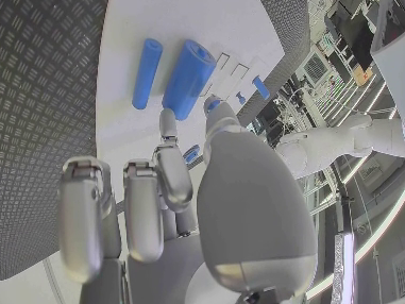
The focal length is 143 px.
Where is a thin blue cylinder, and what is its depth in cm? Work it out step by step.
Location: (146, 72)
Opposite edges: (139, 109), (155, 39)
Span in pixels = sqrt((155 - 139)^2 + (109 - 39)^2) = 72 px
Physical span: about 4.9 cm
Distance = focal length * physical span / span in pixels = 143 * 4.9 / 72 = 9.7 cm
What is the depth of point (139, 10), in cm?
7.2
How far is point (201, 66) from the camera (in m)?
0.11
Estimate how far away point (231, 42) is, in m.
0.15
